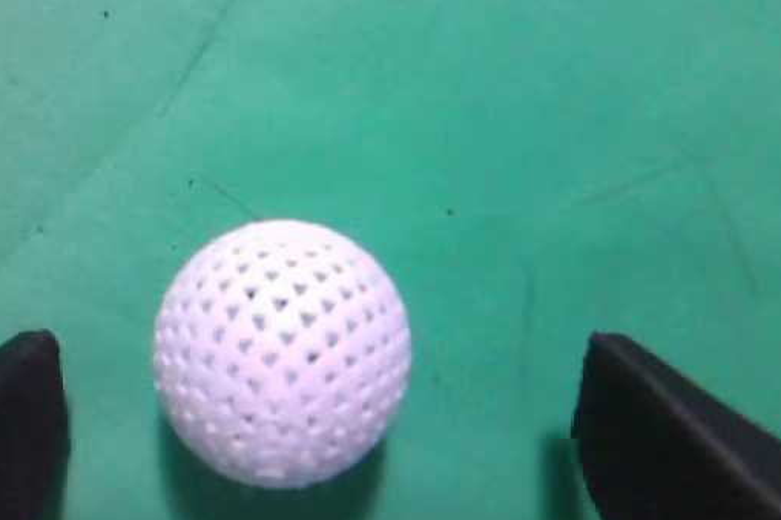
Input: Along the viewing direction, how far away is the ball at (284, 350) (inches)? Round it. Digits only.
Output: 4
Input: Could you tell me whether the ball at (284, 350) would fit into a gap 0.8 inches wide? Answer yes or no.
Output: No.
